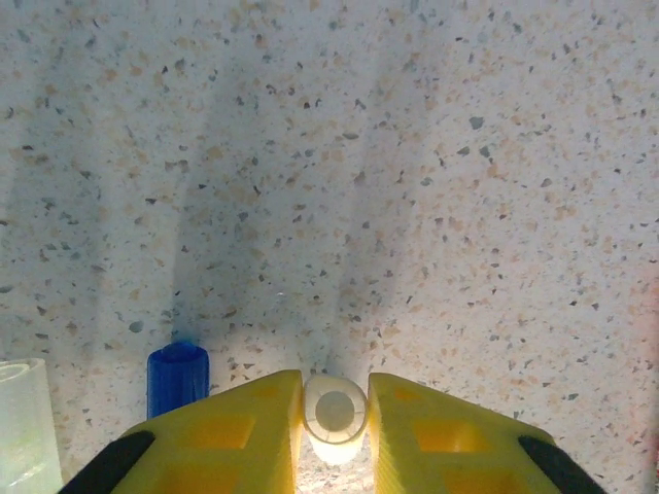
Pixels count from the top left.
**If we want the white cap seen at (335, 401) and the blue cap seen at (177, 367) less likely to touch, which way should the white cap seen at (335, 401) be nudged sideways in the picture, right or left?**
right

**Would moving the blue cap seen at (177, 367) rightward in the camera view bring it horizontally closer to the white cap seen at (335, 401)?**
yes

